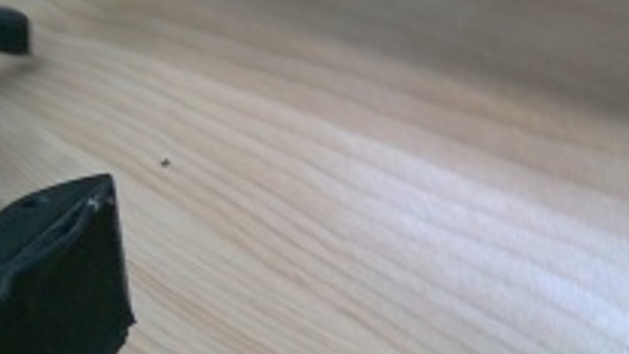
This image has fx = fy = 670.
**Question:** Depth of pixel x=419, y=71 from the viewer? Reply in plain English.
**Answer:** The estimated depth of pixel x=419, y=71 from the camera is 23.5 centimetres.

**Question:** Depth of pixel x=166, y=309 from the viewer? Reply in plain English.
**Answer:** The estimated depth of pixel x=166, y=309 from the camera is 23.5 centimetres.

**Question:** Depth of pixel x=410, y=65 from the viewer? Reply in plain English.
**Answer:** The estimated depth of pixel x=410, y=65 from the camera is 23.9 centimetres.

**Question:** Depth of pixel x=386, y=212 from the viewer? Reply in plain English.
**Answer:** The estimated depth of pixel x=386, y=212 from the camera is 21.1 centimetres.

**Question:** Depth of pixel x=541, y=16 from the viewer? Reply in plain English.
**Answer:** The estimated depth of pixel x=541, y=16 from the camera is 22.1 centimetres.

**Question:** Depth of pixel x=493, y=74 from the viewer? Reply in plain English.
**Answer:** The estimated depth of pixel x=493, y=74 from the camera is 21.8 centimetres.

